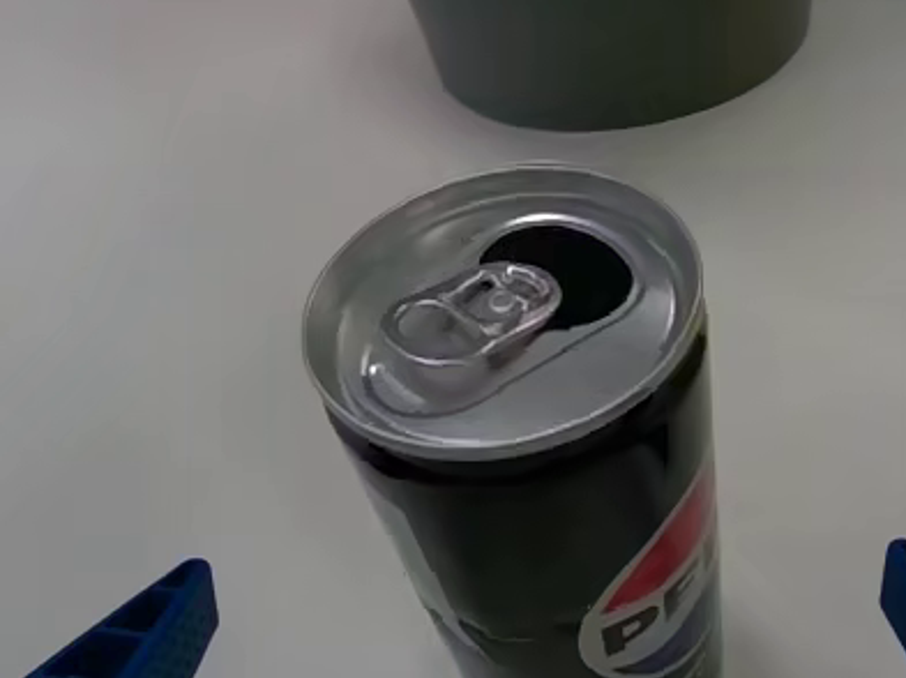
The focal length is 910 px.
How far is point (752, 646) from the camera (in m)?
0.182
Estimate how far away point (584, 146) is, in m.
0.323
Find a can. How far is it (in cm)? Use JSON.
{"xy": [517, 476], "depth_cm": 10.2}
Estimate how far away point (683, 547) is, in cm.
12.7
